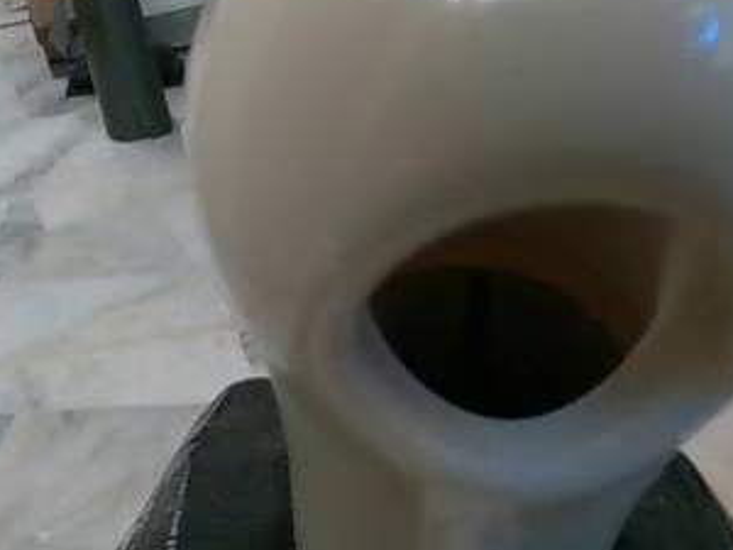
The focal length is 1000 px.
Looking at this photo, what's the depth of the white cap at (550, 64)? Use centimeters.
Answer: It's roughly 5.5 centimeters from the lens.
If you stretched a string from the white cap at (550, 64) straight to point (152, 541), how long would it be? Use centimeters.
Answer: About 4.0 centimeters apart.
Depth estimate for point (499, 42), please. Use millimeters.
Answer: The camera is 55 millimeters from point (499, 42).
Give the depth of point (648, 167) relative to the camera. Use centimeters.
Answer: Its depth is about 5.8 centimeters.
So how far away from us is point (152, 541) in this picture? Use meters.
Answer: 0.066 meters, roughly.
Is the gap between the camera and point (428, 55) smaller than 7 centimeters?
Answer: Yes
